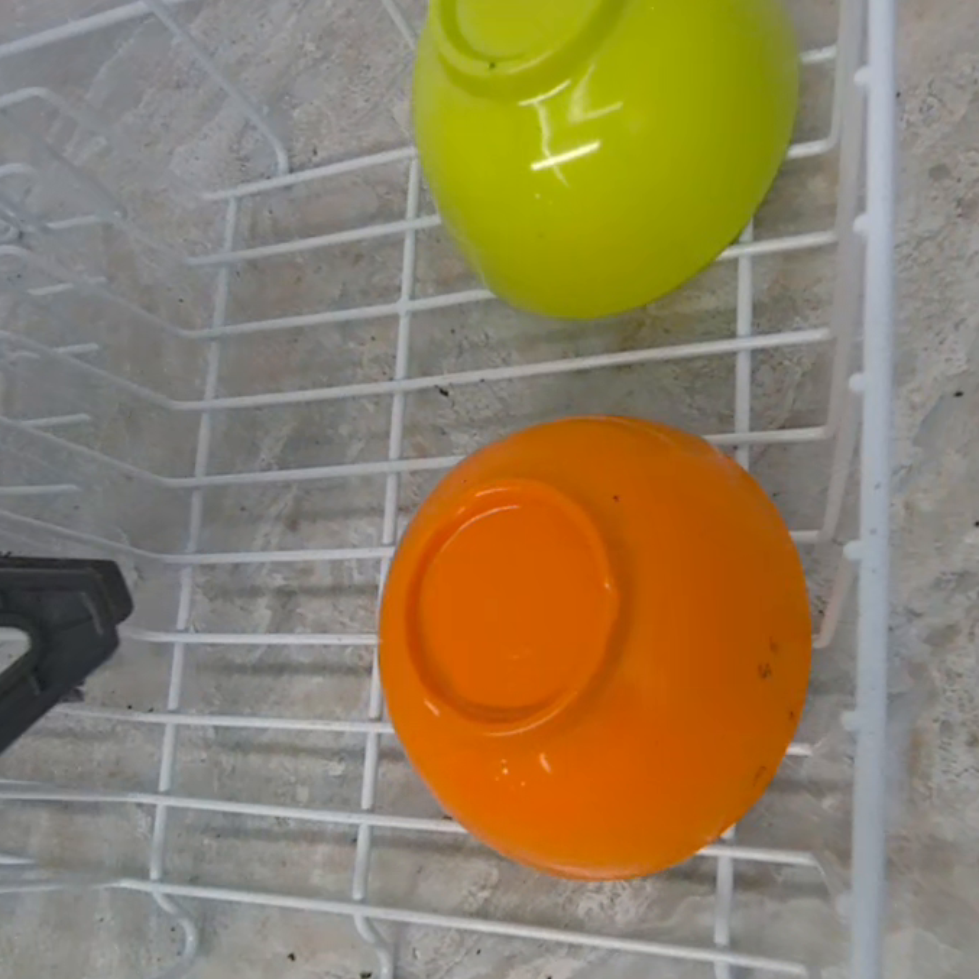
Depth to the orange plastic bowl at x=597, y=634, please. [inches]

8.1 inches.

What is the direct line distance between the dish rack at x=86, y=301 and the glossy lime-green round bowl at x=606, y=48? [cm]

28.0 centimeters.

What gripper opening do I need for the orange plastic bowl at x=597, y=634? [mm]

101 millimeters.

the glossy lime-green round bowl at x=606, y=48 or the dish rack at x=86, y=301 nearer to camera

The glossy lime-green round bowl.

